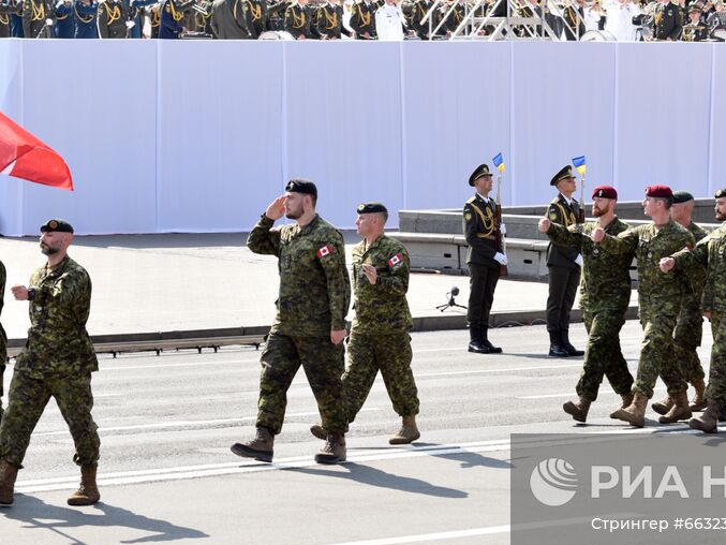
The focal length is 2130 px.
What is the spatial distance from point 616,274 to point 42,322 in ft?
15.8

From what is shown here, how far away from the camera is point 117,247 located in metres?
31.4

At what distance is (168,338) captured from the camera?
72.4 feet

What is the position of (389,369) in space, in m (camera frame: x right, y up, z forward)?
(0.18, -0.66, 14.59)

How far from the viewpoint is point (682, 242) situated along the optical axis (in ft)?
50.4

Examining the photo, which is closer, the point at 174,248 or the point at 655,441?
the point at 655,441

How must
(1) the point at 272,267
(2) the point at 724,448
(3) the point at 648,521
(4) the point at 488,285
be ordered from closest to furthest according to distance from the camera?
(3) the point at 648,521
(2) the point at 724,448
(4) the point at 488,285
(1) the point at 272,267

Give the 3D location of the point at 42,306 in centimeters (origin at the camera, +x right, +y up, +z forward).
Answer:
(-190, -20, 1282)

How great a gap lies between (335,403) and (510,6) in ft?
71.9

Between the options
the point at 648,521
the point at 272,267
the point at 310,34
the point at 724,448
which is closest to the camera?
the point at 648,521

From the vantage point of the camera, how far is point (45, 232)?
12.9 metres

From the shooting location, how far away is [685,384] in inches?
614

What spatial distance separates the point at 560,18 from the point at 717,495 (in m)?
23.9

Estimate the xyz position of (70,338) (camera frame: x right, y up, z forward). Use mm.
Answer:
(-1732, -390, 12796)

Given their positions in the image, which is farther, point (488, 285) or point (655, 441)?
point (488, 285)

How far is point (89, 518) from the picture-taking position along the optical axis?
12.3 m

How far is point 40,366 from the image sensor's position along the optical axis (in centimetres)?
1273

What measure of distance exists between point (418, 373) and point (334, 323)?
5300mm

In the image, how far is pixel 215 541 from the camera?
38.2ft

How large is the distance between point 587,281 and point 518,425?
1208mm

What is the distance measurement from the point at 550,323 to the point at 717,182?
17564 mm

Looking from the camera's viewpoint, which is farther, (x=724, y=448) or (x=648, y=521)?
(x=724, y=448)

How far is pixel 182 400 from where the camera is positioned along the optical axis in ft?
56.9
